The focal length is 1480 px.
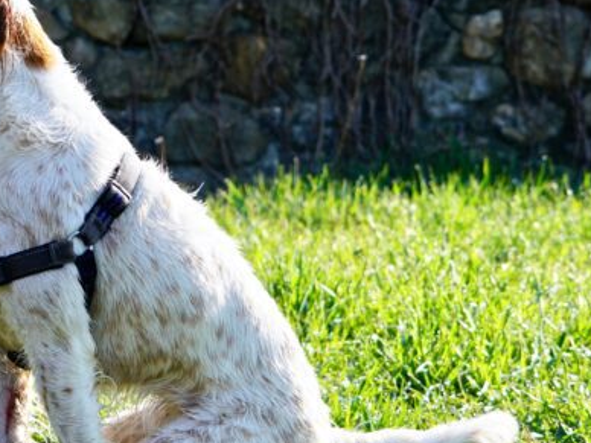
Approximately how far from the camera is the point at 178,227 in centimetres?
276

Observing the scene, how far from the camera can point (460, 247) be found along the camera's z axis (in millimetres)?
4585

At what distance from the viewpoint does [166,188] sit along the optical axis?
283cm

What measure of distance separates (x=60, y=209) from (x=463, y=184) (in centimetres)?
316

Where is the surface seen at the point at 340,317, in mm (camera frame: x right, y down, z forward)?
(115, 250, 3875)

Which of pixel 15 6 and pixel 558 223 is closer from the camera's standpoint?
pixel 15 6

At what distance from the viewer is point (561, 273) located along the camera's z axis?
4355mm

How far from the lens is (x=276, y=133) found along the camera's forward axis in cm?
602

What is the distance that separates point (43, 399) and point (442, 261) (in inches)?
76.3

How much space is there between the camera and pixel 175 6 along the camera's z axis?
5.87 metres

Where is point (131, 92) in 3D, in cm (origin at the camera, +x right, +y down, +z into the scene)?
(-65, -52, 590)

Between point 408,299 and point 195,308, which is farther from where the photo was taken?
point 408,299

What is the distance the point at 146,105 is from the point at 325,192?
3.26 ft

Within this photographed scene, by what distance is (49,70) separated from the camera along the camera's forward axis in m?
2.74

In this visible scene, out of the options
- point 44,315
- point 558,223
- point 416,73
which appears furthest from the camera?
point 416,73

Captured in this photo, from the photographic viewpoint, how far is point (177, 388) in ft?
9.15

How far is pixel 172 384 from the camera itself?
279 centimetres

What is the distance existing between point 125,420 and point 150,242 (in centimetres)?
40

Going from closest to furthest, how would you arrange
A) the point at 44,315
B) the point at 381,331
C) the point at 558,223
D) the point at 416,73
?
1. the point at 44,315
2. the point at 381,331
3. the point at 558,223
4. the point at 416,73

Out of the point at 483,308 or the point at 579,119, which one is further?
the point at 579,119

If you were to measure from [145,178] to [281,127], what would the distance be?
3261 mm

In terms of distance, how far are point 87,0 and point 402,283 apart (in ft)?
7.53

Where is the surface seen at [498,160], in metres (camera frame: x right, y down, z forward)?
(0.81, -0.24, 6.08)
